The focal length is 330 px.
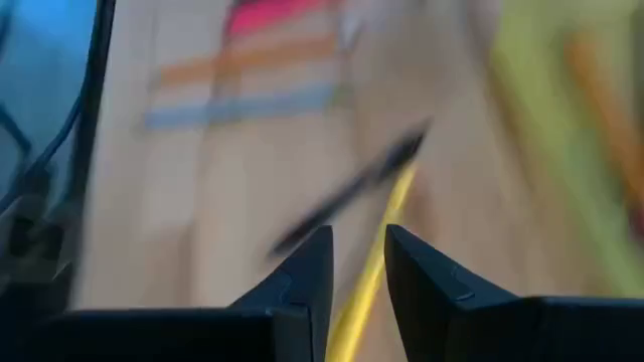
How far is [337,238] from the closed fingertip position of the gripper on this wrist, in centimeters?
10.5

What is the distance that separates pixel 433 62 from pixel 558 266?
158mm

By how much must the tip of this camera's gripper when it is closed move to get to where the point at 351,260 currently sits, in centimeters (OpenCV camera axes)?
(0.4, 3.1, 9.7)

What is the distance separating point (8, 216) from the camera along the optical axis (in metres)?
0.202

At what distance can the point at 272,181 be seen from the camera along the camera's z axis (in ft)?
0.769

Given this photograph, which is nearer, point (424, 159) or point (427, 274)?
point (427, 274)

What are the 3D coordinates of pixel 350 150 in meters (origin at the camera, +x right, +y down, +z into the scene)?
(0.016, -0.022, 0.231)

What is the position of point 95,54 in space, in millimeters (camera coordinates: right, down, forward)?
(-226, -123, 313)

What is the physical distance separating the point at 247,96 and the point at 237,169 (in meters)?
0.063

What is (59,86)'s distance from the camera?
30.6 cm

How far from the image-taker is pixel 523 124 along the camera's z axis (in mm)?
215

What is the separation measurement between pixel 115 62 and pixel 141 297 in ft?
0.721

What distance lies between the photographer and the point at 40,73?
317mm

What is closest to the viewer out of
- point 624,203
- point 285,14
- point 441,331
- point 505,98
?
point 441,331

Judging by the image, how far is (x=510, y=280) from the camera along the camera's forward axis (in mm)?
187

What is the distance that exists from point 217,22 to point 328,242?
0.281 meters

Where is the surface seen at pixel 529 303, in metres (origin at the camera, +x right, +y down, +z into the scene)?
(0.024, 0.015, 0.039)

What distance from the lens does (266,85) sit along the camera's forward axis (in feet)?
0.863

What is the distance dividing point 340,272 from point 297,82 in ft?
0.488

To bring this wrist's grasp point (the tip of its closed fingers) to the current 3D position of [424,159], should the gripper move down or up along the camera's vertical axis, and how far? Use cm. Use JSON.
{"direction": "up", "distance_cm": 3.4}

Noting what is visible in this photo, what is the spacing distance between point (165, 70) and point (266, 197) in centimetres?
16.0

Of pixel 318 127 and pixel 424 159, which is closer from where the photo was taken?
pixel 424 159

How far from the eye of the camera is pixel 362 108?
0.241 metres

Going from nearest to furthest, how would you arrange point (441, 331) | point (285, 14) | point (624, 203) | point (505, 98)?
point (441, 331) → point (624, 203) → point (505, 98) → point (285, 14)

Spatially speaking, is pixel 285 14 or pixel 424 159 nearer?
pixel 424 159

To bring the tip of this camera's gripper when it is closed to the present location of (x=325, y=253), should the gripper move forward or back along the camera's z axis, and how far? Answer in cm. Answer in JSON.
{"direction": "back", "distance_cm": 2.7}

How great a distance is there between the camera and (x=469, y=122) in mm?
222
